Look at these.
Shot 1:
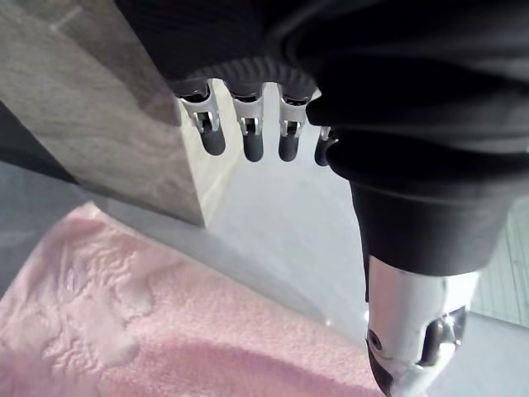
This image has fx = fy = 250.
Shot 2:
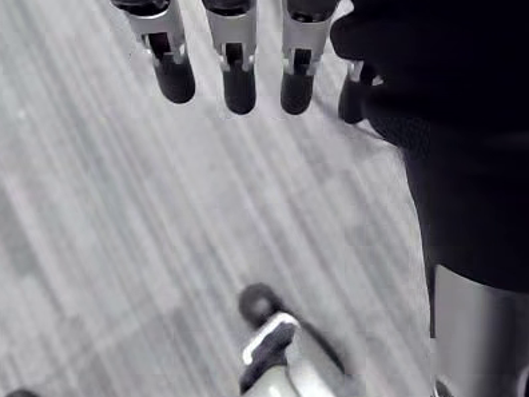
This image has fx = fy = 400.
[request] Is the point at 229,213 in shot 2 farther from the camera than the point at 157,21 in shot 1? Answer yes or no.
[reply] yes
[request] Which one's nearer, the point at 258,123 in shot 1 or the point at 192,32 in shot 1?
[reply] the point at 192,32 in shot 1
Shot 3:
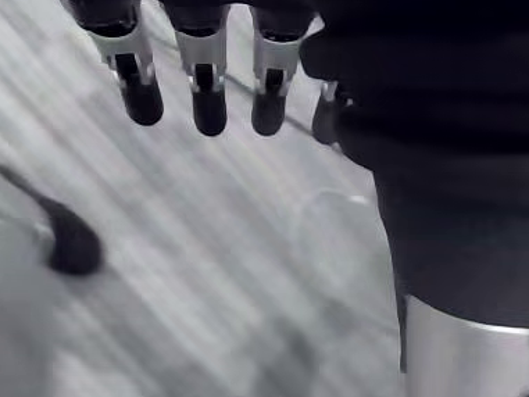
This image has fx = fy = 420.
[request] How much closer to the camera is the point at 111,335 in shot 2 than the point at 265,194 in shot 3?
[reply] 9 centimeters
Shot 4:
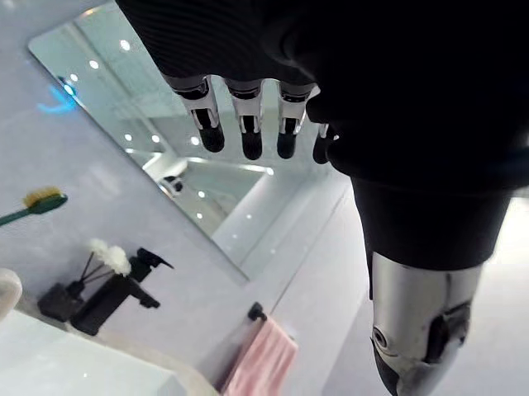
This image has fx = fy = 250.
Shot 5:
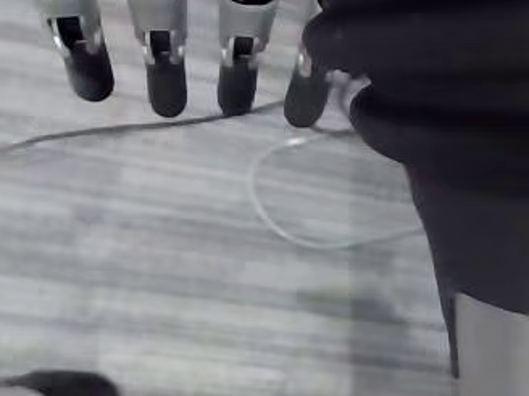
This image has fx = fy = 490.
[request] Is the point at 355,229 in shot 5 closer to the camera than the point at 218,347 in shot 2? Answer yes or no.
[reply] no
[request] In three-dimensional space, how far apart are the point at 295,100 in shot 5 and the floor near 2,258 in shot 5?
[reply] 48 centimeters
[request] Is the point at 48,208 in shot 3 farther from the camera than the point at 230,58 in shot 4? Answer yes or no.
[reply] yes
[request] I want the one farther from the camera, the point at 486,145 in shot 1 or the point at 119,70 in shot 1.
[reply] the point at 119,70 in shot 1
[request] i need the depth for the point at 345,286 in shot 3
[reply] 71 centimeters
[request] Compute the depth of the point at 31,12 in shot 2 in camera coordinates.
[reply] 61 centimeters
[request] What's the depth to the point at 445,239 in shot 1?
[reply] 5 centimeters
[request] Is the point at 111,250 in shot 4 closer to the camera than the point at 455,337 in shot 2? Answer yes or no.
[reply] no
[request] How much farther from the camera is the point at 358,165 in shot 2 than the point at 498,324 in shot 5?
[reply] 55 centimeters
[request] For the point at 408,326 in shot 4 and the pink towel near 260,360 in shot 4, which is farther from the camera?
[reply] the pink towel near 260,360 in shot 4
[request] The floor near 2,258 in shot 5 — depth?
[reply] 54 centimeters
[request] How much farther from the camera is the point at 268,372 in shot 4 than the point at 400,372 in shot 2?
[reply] 23 centimeters
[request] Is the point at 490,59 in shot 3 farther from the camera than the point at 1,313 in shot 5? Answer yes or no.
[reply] no
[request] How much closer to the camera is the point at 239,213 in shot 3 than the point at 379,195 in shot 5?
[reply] 11 centimeters
